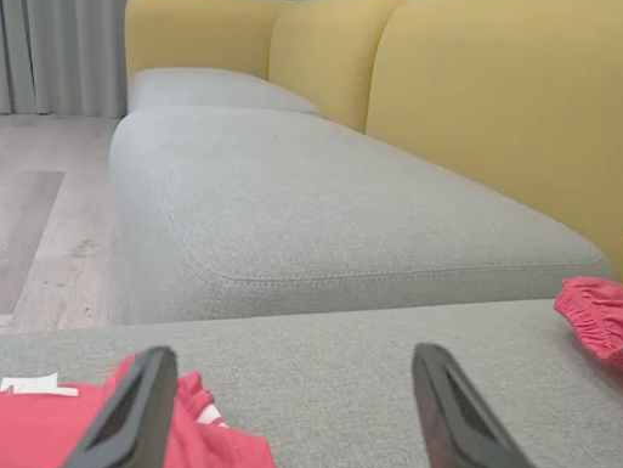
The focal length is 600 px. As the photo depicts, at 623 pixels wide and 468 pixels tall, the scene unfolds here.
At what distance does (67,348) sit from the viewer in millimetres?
345

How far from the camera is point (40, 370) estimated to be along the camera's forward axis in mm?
314

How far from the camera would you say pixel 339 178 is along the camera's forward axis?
2.788 ft

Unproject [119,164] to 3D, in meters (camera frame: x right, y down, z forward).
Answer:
(-0.390, -0.139, 1.227)

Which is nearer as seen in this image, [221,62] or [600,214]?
[600,214]

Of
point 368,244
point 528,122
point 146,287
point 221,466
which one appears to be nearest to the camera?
point 221,466

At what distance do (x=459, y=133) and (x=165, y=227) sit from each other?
27.85 inches

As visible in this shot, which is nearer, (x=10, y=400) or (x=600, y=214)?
(x=10, y=400)

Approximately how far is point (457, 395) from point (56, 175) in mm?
2286

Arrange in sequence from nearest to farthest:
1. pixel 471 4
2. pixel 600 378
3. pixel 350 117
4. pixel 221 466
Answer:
pixel 221 466
pixel 600 378
pixel 471 4
pixel 350 117

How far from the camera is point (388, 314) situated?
43.9 cm

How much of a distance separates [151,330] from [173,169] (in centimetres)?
56.9

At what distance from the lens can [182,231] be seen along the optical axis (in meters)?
0.69

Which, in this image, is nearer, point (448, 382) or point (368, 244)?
point (448, 382)

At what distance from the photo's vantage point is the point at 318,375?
33.1 cm

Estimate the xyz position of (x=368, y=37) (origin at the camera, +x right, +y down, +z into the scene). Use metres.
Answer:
(0.154, -0.527, 1.700)

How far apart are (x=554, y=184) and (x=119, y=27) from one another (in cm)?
300.5

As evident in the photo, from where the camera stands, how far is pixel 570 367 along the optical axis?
0.36 metres

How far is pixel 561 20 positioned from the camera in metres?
0.98

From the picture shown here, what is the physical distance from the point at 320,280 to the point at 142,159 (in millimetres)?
548

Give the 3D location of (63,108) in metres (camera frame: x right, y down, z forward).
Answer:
(-1.391, -0.698, 3.407)

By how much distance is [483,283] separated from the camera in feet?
2.25

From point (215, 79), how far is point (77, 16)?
150.2 centimetres
